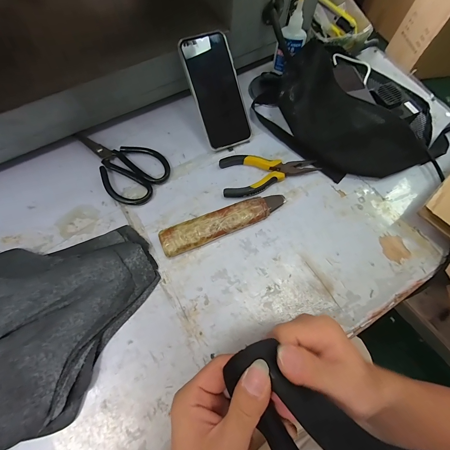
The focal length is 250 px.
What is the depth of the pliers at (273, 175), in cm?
39.2
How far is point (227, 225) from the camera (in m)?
0.352
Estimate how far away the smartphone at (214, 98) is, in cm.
39.2
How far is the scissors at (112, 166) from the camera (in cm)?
39.1
